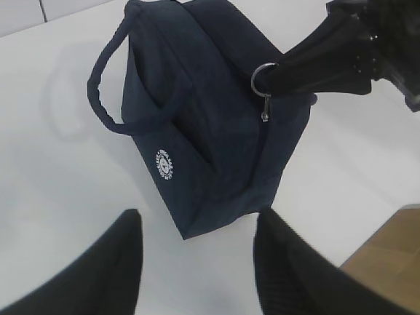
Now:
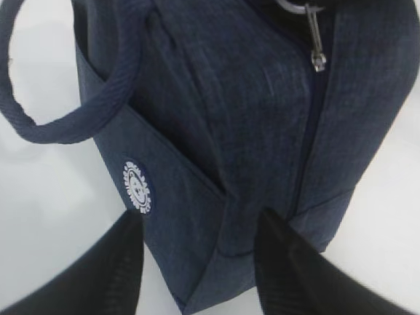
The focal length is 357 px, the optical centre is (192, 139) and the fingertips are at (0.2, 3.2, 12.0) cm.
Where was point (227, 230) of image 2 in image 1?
[214, 189]
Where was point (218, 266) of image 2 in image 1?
[208, 207]
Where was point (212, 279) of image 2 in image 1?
[204, 215]
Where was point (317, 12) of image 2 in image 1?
[269, 96]
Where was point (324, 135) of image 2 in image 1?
[267, 149]
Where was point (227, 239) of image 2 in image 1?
[214, 193]
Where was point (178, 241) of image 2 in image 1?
[186, 195]
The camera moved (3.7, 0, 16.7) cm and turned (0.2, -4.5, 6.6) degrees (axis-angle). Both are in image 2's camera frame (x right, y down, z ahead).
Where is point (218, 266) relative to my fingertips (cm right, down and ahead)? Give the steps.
In image 1: (208, 207)
Lens distortion: small
With the camera's turn undone = (208, 207) rotated by (-0.2, 4.5, -6.6) degrees = (244, 205)
Shift in y = 205 - 266 = -61 px
Pixels from centre = 205 - 139 = 66 px
Depth = (focal length * move down - pixels from centre * move ahead) / shift = (357 * 0 - 66 * 16.7) / (-61) = (0 - 1102.2) / (-61) = -1102.2 / (-61) = 18.1 cm
Right of the camera = (x - centre x) * depth / focal length = (218 - 192) * 18.1 / 357 = 1.3 cm
Down from the camera = (y - centre y) * depth / focal length = (266 - 139) * 18.1 / 357 = 6.4 cm
From the fingertips = (right, down, depth) - fingertips = (1.3, 6.4, 18.1) - (0.2, 3.2, 12.0) = (1.1, 3.2, 6.1) cm
Between the fingers? no
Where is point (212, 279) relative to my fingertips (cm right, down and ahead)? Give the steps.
In image 1: (204, 215)
Lens distortion: small
With the camera's turn undone = (204, 215) rotated by (-0.2, 4.5, -6.6) degrees = (241, 213)
Shift in y = 213 - 279 = -66 px
Pixels from centre = 213 - 139 = 74 px
Depth = (focal length * move down - pixels from centre * move ahead) / shift = (357 * 0 - 74 * 16.7) / (-66) = (0 - 1235.8) / (-66) = -1235.8 / (-66) = 18.7 cm
Right of the camera = (x - centre x) * depth / focal length = (212 - 192) * 18.7 / 357 = 1.0 cm
Down from the camera = (y - centre y) * depth / focal length = (279 - 139) * 18.7 / 357 = 7.3 cm
From the fingertips = (right, down, depth) - fingertips = (1.0, 7.3, 18.7) - (0.2, 3.2, 12.0) = (0.8, 4.1, 6.7) cm
Between the fingers? no
